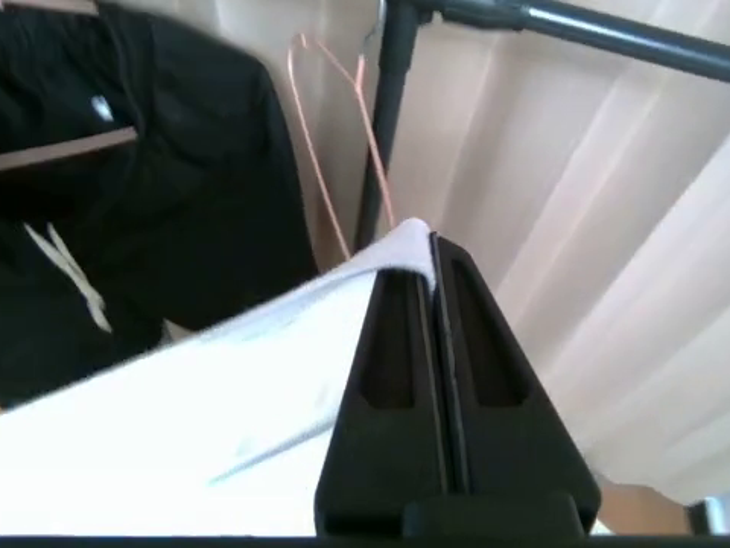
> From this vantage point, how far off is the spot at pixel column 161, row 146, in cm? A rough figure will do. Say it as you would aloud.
fifty-three centimetres
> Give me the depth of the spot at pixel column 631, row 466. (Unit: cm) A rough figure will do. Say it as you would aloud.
one hundred thirty centimetres
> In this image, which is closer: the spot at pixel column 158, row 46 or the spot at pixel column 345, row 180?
the spot at pixel column 158, row 46
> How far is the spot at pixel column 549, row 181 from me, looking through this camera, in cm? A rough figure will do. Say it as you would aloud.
sixty-seven centimetres
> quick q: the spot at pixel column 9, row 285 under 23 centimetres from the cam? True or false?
false
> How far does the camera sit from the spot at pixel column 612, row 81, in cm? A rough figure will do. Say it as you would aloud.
fifty-five centimetres
